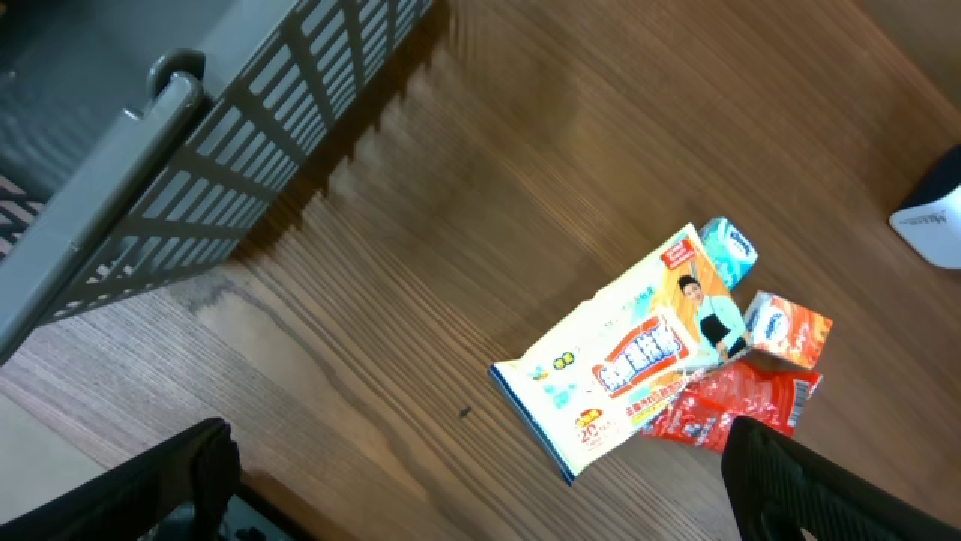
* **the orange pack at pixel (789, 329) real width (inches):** 2.0
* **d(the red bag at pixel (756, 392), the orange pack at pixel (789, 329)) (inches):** 2.7
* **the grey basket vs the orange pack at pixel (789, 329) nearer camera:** grey basket
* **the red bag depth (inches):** 17.3
